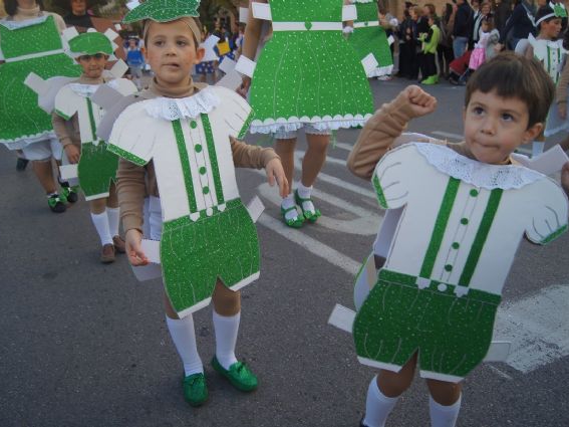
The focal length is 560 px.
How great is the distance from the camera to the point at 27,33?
15.0ft

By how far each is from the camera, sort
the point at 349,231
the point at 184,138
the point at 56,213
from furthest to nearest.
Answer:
the point at 56,213
the point at 349,231
the point at 184,138

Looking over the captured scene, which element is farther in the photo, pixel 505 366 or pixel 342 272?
pixel 342 272

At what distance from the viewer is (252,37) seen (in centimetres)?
388

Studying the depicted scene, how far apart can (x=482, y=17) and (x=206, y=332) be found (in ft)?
36.1

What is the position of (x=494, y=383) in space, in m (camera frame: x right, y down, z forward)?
(0.96, 0.77, 2.52)

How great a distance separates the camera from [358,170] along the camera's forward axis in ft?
6.06

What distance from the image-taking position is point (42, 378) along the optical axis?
2750 millimetres

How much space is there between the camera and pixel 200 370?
2531 mm

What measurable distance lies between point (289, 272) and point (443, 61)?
11.1 metres

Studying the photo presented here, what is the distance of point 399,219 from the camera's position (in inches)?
67.7

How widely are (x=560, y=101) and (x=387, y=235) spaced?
3853 millimetres

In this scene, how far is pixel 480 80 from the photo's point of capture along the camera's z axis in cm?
162

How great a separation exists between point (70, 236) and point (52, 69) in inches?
55.1

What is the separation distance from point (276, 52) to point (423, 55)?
33.4 ft

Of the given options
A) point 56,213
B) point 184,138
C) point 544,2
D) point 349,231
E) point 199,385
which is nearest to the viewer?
point 184,138

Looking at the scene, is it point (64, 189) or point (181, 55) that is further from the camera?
point (64, 189)

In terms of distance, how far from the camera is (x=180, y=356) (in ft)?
8.92

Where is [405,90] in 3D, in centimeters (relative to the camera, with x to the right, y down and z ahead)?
(38, -38, 172)

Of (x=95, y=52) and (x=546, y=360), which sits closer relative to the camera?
(x=546, y=360)

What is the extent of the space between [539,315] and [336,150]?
4.30 m

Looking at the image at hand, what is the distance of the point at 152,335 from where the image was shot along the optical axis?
306 cm

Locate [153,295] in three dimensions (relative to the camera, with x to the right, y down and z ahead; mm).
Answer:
(-829, 519, 3509)
